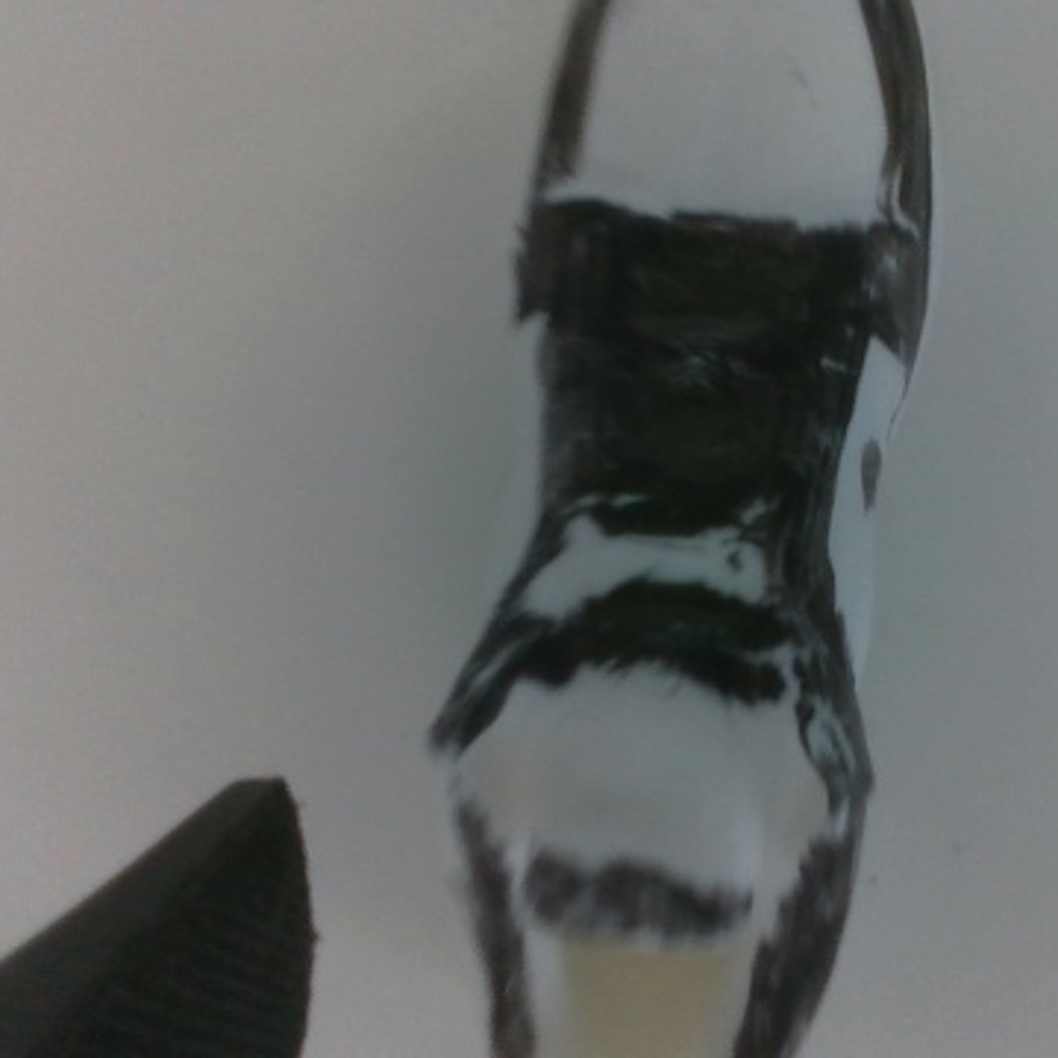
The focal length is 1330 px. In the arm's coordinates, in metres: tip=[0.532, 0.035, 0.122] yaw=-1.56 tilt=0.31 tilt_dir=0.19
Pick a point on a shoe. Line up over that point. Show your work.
Shoe: pixel (692, 559)
Going straight down, the gripper lands at: (726, 806)
Offset right in the image ≈ -0.003 m
Offset up in the image ≈ 0.026 m
Image right, in the arm's axes = (cos(yaw), sin(yaw)) = (cos(-1.56), sin(-1.56)) = (0.011, -1.000)
Image up, in the arm's axes = (-sin(yaw), cos(yaw)) = (1.000, 0.011)
Move = offset right · image right + offset up · image up = -0.003 · (0.011, -1.000) + 0.026 · (1.000, 0.011) = (0.026, 0.003) m
Goal = tip + move = (0.532, 0.035) + (0.026, 0.003) = (0.558, 0.038) m
Length of the move = √(0.026² + 0.003²) = 0.026 m
Lined up to begin with (within 0.02 m)? 0.026 ≥ 0.02, so no
